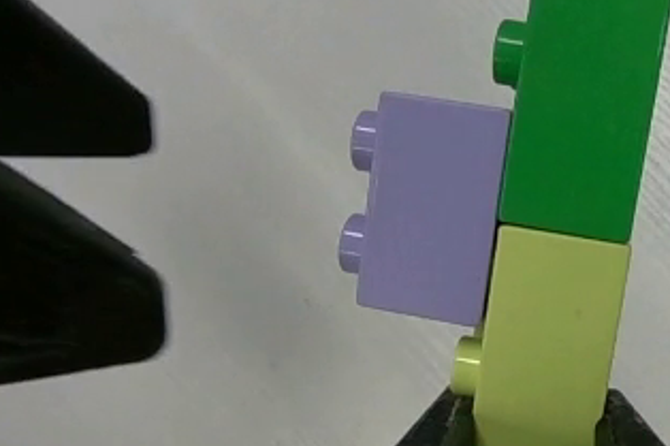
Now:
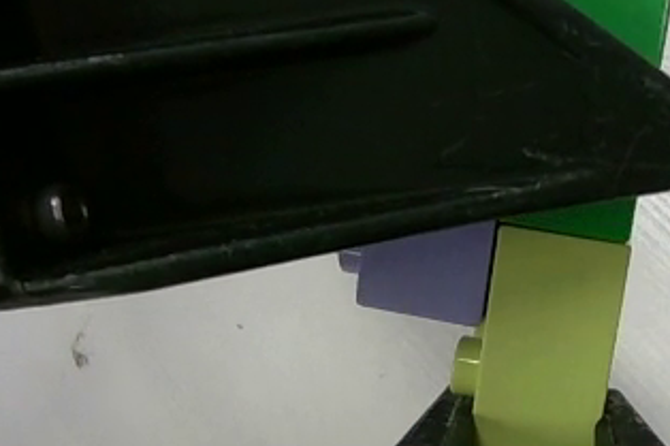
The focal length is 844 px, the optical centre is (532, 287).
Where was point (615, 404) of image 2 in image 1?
on the gripper
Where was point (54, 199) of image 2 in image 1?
moved
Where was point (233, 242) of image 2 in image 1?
moved
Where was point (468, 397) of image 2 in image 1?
on the gripper
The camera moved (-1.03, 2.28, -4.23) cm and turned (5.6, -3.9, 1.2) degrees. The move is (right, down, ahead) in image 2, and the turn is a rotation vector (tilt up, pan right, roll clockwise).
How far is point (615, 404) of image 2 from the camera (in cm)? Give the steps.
In image 1: it moves with the camera, so can't triangulate
Depth by eye ≈ 13.2 cm
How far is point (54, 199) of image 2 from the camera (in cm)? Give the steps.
In image 1: it moved, so can't triangulate
Depth by eye ≈ 9.0 cm
